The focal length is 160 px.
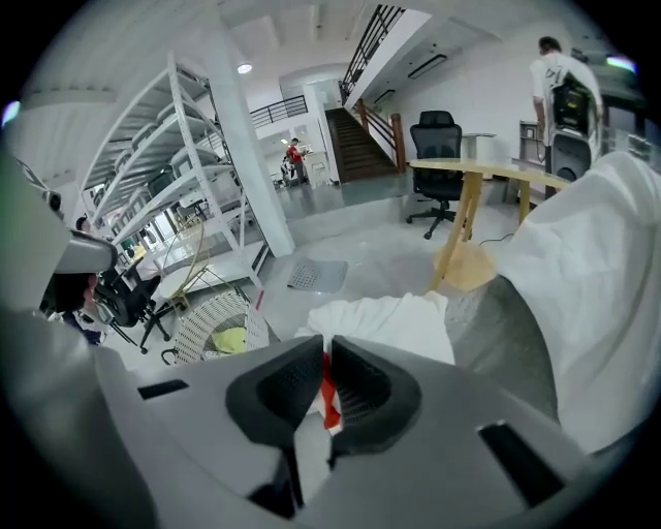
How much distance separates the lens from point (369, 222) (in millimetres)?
1717

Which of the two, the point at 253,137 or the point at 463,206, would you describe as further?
the point at 253,137

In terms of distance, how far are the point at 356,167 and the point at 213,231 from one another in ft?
11.09

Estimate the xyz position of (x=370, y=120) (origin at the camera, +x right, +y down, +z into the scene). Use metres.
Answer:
(1.175, -4.262, 3.654)

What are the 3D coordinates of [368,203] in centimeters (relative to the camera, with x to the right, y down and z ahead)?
(40.1, -64.2, 160.1)

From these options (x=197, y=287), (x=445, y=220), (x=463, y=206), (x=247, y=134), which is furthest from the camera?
(x=445, y=220)

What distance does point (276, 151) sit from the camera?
5.87 m

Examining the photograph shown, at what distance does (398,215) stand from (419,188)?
1.512 feet

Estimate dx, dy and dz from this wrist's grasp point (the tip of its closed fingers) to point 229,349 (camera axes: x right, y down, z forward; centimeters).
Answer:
(-45.8, 34.8, 48.5)

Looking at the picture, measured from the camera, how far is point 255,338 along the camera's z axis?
0.45 metres

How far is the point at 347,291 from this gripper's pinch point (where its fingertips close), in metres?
0.95

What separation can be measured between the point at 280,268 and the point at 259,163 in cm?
98.3

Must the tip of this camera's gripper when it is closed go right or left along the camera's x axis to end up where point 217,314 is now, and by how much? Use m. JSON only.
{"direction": "left", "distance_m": 0.538}

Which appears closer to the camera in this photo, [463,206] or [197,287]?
[463,206]

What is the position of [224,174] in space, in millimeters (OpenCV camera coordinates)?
(-1075, -895, 1278)

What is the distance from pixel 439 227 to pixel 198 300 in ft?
8.57

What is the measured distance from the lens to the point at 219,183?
1.69 m

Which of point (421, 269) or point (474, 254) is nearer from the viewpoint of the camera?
point (474, 254)

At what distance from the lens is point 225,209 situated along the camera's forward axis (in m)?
1.83

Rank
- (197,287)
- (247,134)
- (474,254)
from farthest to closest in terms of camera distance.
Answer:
(197,287) → (247,134) → (474,254)

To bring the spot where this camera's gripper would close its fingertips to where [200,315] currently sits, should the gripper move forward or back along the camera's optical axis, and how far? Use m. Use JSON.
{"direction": "forward", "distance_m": 0.477}

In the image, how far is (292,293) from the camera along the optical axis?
1.14m

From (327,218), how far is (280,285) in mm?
873

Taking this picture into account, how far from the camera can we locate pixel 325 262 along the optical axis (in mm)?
1364

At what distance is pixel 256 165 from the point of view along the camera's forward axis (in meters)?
1.15

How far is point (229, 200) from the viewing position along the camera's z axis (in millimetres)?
1832

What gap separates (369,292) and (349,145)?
14.635 feet
